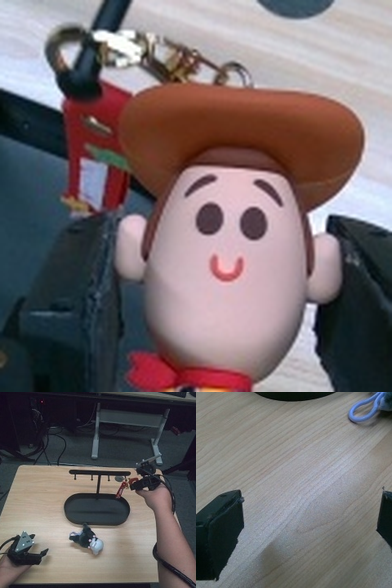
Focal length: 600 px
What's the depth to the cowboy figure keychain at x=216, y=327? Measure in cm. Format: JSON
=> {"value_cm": 9}
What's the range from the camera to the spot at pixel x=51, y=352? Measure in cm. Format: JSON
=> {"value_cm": 7}
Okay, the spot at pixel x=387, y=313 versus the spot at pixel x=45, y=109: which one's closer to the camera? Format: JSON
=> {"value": "spot at pixel x=387, y=313"}
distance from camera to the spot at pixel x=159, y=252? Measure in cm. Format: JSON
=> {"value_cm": 10}
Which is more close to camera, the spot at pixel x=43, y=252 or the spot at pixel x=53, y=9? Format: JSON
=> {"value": "spot at pixel x=43, y=252"}
